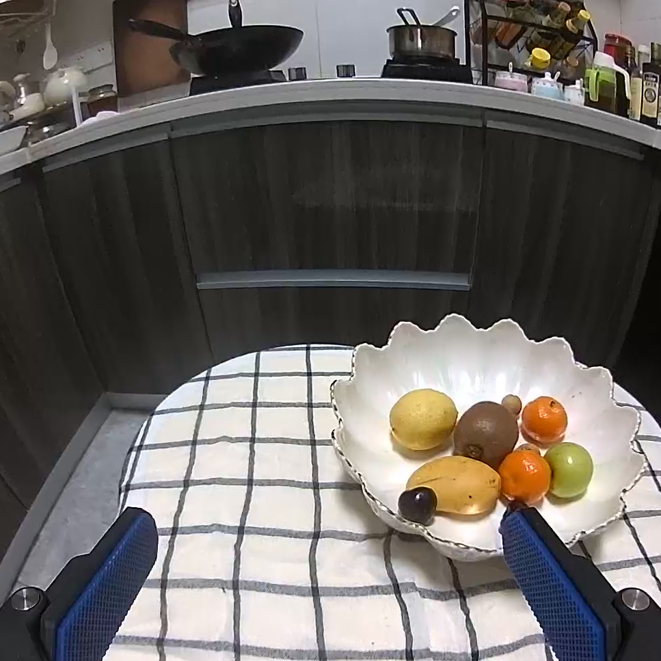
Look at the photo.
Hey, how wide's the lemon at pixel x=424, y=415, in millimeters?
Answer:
Approx. 60 millimeters.
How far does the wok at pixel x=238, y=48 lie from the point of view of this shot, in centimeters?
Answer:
Approx. 68.7 centimeters.
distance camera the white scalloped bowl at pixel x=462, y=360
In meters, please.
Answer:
Approx. 0.447 meters.
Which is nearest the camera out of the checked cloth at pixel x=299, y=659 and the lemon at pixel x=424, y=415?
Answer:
The checked cloth.
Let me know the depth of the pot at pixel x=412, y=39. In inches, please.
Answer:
Approx. 27.2 inches.
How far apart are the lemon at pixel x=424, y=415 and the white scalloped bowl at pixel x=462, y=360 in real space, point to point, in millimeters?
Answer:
Approx. 127 millimeters.
